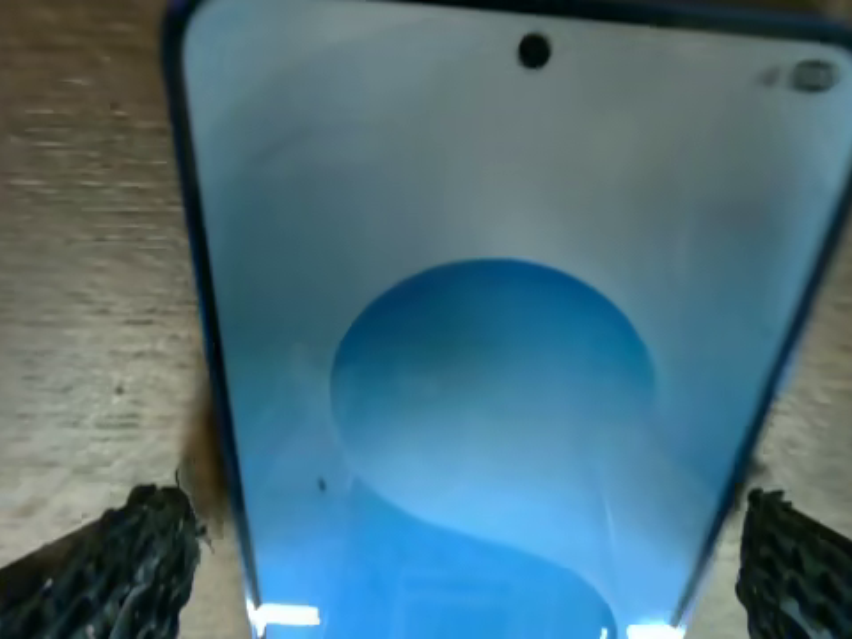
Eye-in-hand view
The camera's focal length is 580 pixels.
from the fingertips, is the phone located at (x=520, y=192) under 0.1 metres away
Yes
